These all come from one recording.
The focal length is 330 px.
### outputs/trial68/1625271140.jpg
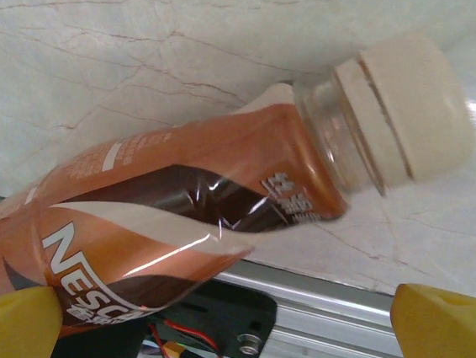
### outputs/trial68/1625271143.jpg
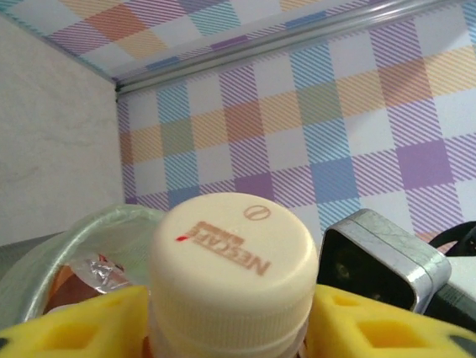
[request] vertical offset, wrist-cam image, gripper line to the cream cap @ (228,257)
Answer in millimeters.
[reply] Up: 31 millimeters.
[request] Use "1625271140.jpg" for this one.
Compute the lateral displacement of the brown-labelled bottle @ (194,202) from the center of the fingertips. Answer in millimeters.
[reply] Left: 7 millimeters.
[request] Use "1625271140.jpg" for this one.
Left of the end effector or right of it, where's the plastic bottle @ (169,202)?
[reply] Left.
